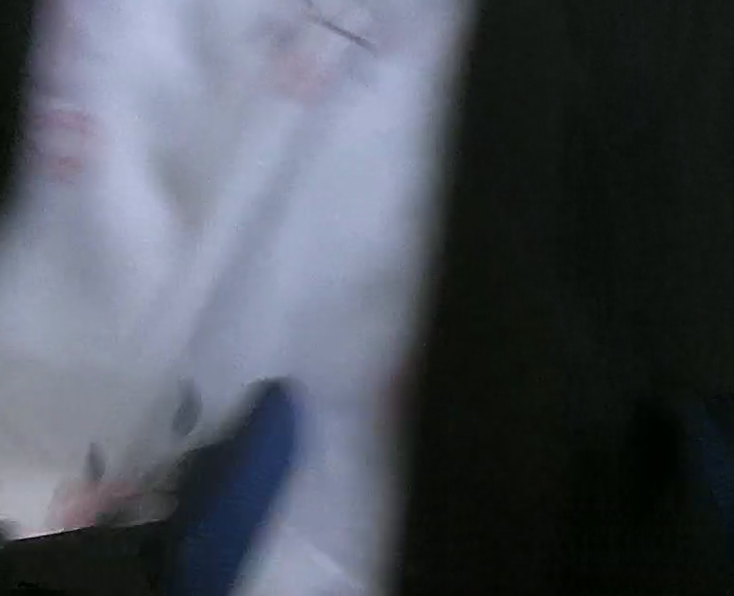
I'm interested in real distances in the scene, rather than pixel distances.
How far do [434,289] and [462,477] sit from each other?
0.139 feet

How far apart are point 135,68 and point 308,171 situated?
0.159ft

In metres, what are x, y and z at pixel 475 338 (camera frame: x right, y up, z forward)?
(0.023, -0.009, 0.124)

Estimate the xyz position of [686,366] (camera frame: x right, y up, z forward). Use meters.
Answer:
(0.075, -0.018, 0.125)

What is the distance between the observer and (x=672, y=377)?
12.5 cm

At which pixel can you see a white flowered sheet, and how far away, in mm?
(249, 54), 120 mm

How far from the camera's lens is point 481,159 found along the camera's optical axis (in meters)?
0.122

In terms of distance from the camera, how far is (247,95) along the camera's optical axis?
120 millimetres

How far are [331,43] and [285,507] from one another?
10.3 cm

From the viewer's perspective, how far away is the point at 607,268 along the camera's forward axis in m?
0.124

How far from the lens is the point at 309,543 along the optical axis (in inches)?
5.00

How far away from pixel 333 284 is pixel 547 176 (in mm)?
52

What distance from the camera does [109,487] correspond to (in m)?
0.127

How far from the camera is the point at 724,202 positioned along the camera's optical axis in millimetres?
122

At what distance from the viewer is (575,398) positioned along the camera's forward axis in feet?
0.411
